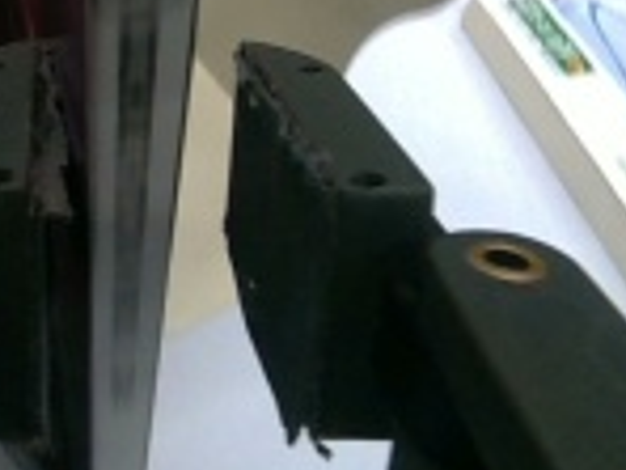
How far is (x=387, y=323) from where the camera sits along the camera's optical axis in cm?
8.7

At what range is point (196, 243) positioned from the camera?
13.12 inches

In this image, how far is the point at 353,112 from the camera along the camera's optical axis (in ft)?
0.320

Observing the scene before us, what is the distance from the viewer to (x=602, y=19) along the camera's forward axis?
16.72 inches

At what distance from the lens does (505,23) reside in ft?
1.342

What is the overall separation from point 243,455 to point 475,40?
218 millimetres

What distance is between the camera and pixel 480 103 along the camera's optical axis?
40.4 centimetres

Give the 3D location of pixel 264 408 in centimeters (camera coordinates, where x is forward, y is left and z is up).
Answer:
(30.8, 1.7, -5.6)

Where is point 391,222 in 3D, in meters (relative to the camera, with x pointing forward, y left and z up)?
(0.084, -0.006, 0.001)

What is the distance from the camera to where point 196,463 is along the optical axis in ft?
0.959

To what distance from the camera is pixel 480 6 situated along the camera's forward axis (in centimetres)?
41.6

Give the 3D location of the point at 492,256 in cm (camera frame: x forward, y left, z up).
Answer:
(8.3, -1.4, -0.2)

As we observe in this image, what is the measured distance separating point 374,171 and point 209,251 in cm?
25.1

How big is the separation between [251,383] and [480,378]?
9.67 inches

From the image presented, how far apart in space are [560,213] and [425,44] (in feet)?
0.307

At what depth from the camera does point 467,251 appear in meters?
0.082
